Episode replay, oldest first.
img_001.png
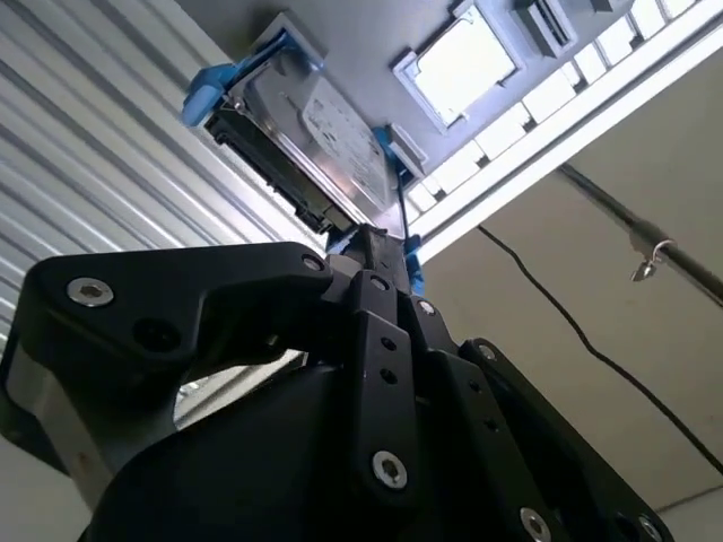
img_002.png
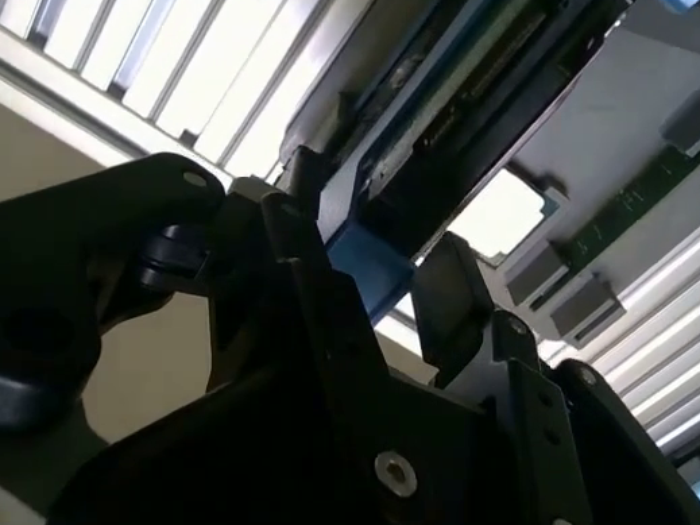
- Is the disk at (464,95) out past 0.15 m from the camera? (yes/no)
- no
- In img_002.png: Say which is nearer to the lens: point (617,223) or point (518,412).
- Comparing how far point (617,223) and point (518,412) are from the camera, the nearer is point (518,412).
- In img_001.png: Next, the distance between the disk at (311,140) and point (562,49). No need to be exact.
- The straight-line distance between the disk at (311,140) and point (562,49) is 0.18 m.
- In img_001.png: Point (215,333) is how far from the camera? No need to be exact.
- Looking through the camera, point (215,333) is about 0.10 m away.
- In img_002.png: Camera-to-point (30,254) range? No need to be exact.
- The photo places point (30,254) at a depth of 0.07 m.
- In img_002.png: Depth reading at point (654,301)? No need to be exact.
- The estimated depth of point (654,301) from the camera is 0.31 m.
